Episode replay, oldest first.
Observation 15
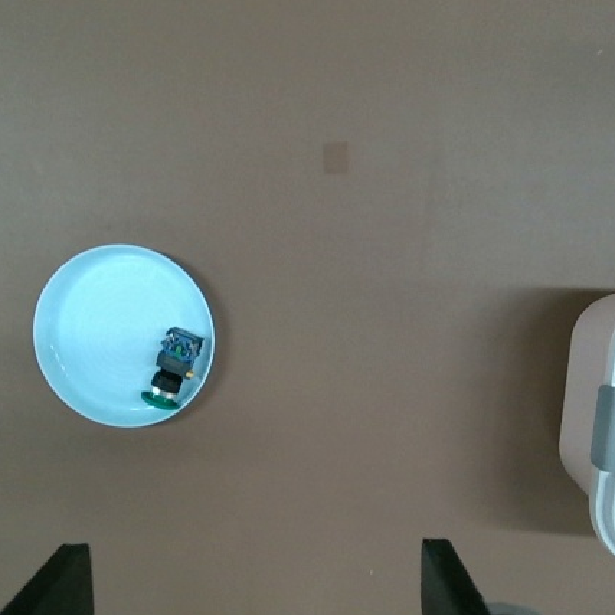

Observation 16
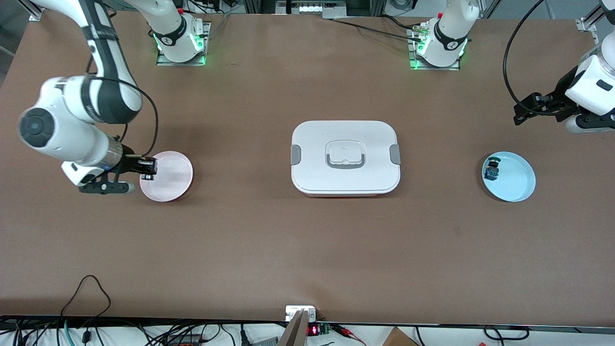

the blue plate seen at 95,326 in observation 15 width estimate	185 mm.
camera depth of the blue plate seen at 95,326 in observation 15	574 mm.
